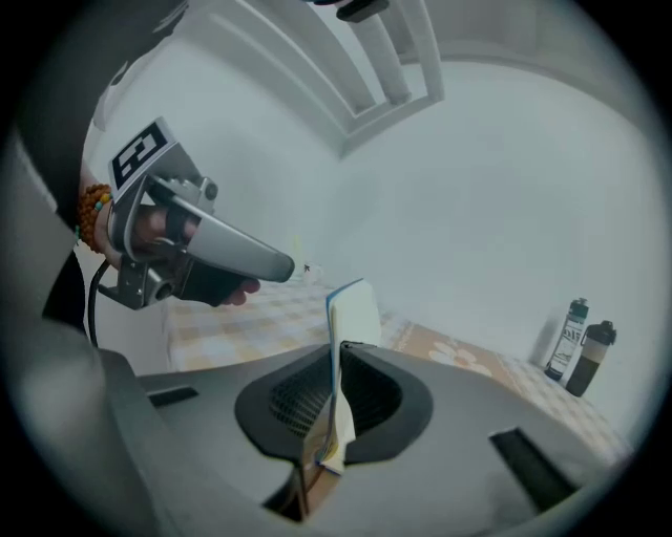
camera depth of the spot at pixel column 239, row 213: 48.3 cm
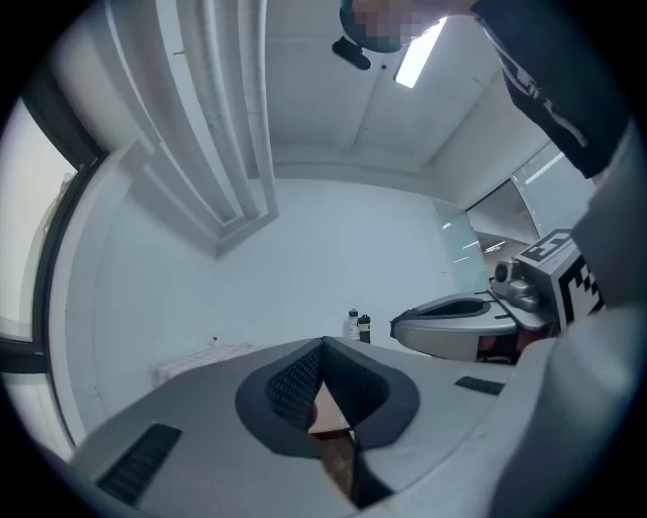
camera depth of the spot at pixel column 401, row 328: 12.3 cm
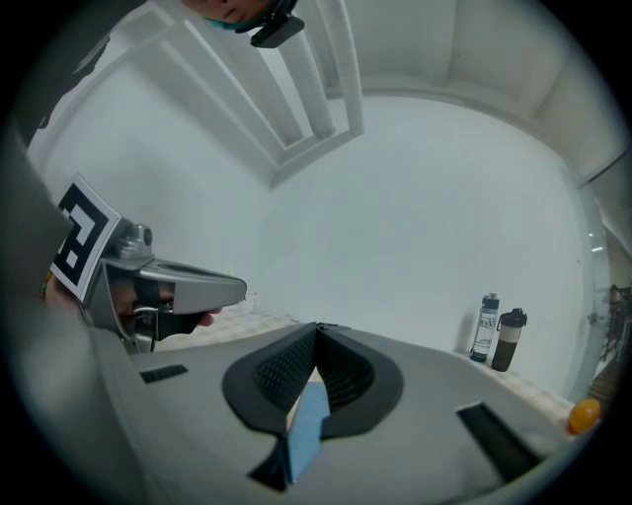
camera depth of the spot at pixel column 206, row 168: 47.5 cm
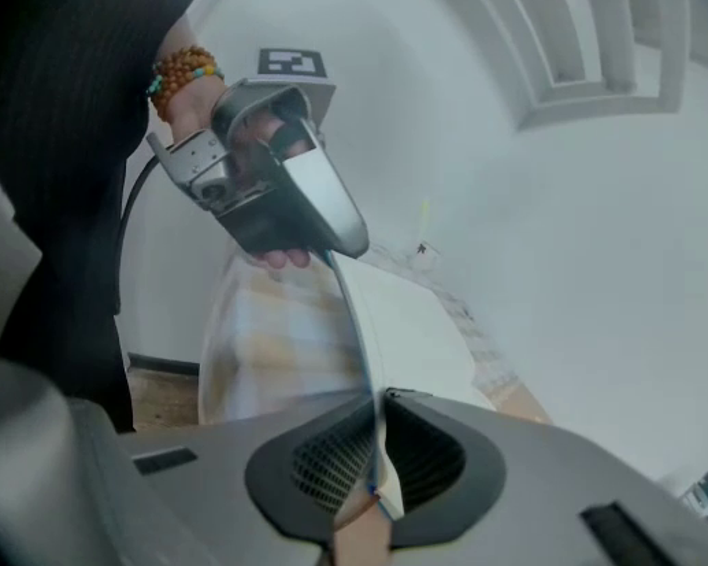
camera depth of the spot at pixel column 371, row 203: 59.2 cm
